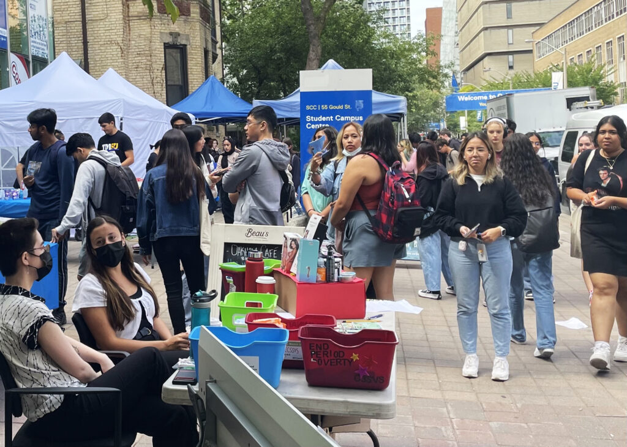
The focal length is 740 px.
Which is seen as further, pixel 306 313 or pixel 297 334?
pixel 306 313

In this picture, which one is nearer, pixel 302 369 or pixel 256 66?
pixel 302 369

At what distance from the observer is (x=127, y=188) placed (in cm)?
709

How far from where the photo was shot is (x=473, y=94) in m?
40.7

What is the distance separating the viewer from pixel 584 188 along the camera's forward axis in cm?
616

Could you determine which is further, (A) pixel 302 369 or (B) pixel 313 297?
(B) pixel 313 297

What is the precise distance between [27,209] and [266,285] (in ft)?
25.7

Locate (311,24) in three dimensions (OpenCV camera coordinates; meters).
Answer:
(-0.08, -7.19, 26.62)

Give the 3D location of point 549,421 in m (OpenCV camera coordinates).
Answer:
(1.56, 1.31, 4.89)

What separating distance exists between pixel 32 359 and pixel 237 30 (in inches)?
1319

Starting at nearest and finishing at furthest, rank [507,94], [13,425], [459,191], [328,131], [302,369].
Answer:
[302,369] → [13,425] → [459,191] → [328,131] → [507,94]

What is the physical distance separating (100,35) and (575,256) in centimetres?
2098

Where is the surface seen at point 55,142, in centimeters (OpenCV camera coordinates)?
(-259, -82, 742)

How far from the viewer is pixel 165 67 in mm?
24922

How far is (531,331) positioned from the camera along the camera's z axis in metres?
7.41

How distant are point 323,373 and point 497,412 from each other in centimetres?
268

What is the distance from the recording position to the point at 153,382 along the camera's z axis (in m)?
3.59

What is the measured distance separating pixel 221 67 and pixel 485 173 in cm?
2810

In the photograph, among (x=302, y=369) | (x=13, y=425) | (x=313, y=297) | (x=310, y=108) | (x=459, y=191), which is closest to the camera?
(x=302, y=369)

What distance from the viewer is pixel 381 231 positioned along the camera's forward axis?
18.4 ft

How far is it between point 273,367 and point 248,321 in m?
0.44

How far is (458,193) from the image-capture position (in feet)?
19.0

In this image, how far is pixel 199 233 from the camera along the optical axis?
20.3ft
